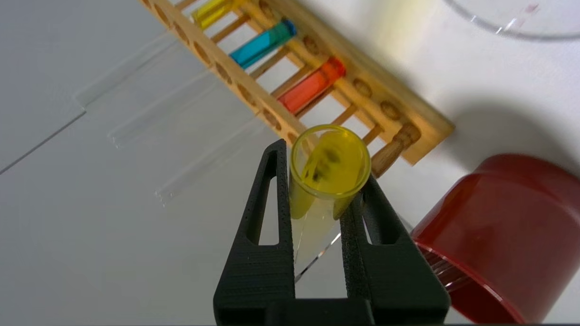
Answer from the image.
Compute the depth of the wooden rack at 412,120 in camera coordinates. The estimated depth of the wooden rack at 412,120 from the camera is 233 mm.
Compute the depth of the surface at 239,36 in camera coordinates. The estimated depth of the surface at 239,36 from the camera is 401 mm.
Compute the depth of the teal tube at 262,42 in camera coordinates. The estimated depth of the teal tube at 262,42 from the camera is 259 mm.
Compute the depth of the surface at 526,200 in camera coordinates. The estimated depth of the surface at 526,200 from the camera is 172 mm.
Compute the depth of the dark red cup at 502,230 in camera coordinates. The estimated depth of the dark red cup at 502,230 from the camera is 167 mm.
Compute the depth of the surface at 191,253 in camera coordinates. The estimated depth of the surface at 191,253 from the camera is 407 mm.
